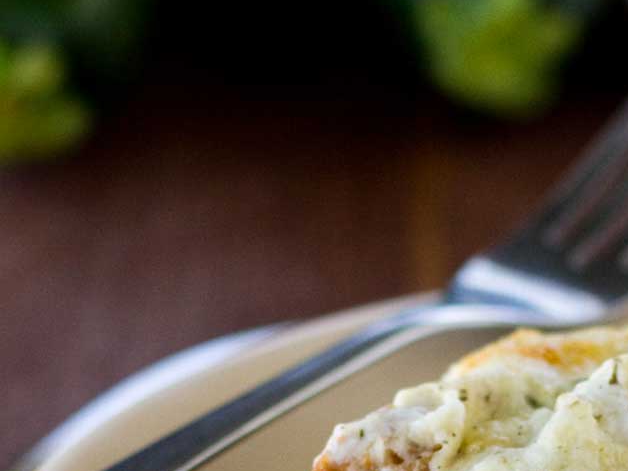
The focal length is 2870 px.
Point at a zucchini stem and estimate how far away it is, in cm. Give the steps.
Location: (495, 40)
Opposite edges: (416, 22), (564, 56)
Span in pixels = √((564 − 416)² + (56 − 22)²) = 152 px
Real span ≈ 3.1 cm
Distance from the camera = focal length × real span ÷ span in pixels = 2870 × 3.1 ÷ 152 = 58.5 cm
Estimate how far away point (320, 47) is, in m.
0.638
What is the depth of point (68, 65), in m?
0.558
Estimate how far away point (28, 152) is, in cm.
56.1
